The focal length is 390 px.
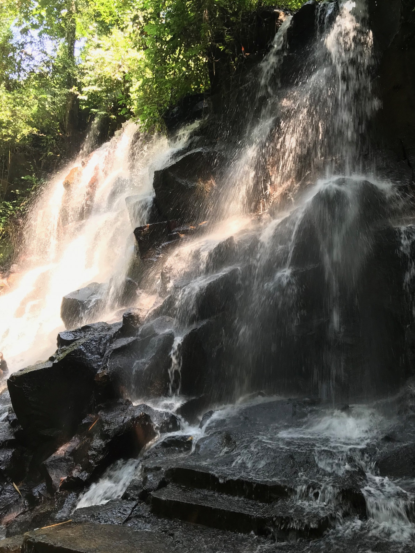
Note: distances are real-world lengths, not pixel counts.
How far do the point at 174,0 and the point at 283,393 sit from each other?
1188 centimetres

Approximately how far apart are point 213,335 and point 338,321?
7.82ft

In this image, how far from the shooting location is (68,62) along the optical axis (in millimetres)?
23037

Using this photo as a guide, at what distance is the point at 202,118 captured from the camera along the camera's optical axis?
45.9 feet

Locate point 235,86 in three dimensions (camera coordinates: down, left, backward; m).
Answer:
(-6.32, -0.94, -12.96)

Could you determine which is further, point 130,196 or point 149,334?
point 130,196

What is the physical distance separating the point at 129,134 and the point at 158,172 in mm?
7398

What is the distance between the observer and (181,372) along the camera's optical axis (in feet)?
24.4

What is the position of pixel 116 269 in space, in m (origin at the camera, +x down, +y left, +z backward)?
(-0.22, 3.03, -12.96)

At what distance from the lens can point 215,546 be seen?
3.44 m

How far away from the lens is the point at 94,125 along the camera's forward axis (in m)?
21.7

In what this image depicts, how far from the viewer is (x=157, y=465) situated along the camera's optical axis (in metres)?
5.10

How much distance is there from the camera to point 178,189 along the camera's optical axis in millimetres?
11779

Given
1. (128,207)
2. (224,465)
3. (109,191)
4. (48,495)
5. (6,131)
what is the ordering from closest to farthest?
1. (224,465)
2. (48,495)
3. (128,207)
4. (109,191)
5. (6,131)

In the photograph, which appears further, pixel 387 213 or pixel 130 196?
pixel 130 196

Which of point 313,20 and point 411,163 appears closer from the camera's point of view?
point 411,163

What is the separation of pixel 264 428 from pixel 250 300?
2698 millimetres

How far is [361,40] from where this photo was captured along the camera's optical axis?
10.5m

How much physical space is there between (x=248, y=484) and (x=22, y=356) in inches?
415

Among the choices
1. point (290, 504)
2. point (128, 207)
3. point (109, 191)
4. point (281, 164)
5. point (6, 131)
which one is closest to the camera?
point (290, 504)

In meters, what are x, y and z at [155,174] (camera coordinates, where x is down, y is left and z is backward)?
(-3.24, 1.65, -12.35)

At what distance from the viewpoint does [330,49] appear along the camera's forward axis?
11.3 metres

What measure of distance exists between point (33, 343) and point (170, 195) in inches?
271
